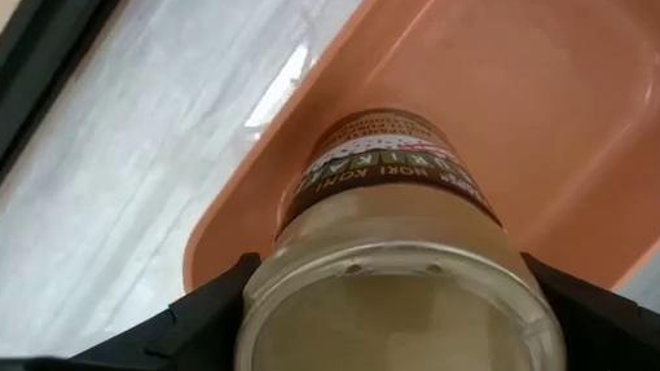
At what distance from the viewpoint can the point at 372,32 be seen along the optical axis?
174mm

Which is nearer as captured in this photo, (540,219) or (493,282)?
(493,282)

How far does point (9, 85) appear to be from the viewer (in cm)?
17.8

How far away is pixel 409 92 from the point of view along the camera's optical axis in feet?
0.62

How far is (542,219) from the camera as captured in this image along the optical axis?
0.653ft

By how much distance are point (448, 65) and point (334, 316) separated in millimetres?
147

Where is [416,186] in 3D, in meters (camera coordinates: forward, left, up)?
(0.089, -0.018, 0.000)

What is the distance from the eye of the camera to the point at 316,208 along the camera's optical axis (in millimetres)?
91

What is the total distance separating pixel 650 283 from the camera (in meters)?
0.22

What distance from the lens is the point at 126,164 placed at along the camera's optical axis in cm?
19.8

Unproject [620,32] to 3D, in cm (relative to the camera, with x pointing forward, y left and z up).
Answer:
(18.1, -12.8, 6.8)

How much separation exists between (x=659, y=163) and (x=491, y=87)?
7.8 centimetres

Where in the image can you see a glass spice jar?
[397,264]

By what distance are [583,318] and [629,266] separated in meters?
0.11

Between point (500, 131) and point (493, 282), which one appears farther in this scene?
point (500, 131)

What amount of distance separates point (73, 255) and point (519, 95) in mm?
226

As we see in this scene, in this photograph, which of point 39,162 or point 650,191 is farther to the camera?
point 39,162

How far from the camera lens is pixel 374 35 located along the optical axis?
0.18 meters
